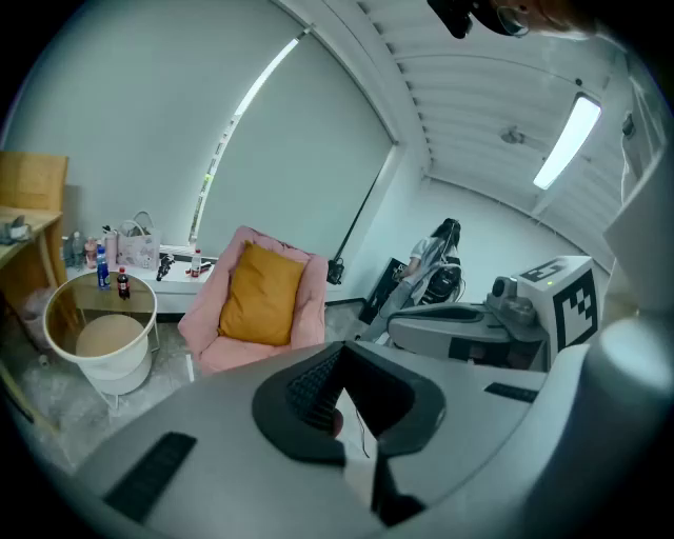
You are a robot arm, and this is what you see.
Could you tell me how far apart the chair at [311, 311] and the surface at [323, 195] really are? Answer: 48.9 in
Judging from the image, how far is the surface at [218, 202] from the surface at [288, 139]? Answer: 28.8 in
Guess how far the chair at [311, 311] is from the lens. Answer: 33.7 in
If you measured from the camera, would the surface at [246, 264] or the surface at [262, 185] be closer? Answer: The surface at [246, 264]
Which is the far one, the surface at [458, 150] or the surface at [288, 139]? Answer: The surface at [458, 150]
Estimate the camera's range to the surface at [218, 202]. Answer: 37.2 in
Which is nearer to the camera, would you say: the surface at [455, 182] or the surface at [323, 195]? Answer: The surface at [323, 195]
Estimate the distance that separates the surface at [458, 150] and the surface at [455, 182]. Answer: 22.5 in
